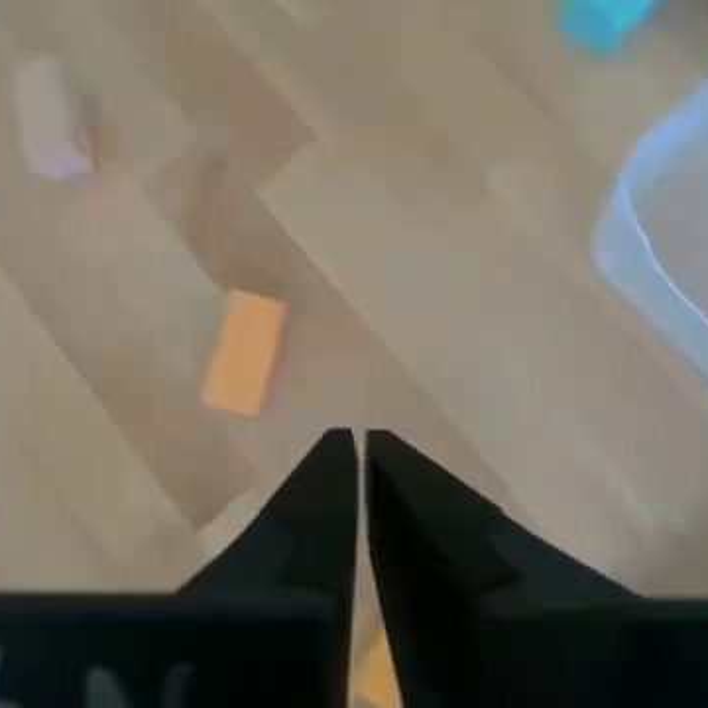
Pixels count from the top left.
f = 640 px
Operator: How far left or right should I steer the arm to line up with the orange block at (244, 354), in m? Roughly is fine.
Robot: 0.03 meters to the left
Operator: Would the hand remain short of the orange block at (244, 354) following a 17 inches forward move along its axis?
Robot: no
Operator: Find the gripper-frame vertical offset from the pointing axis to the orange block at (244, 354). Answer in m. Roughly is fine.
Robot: 0.06 meters down
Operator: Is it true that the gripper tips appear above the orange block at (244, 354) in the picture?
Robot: no
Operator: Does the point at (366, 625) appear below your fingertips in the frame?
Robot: yes
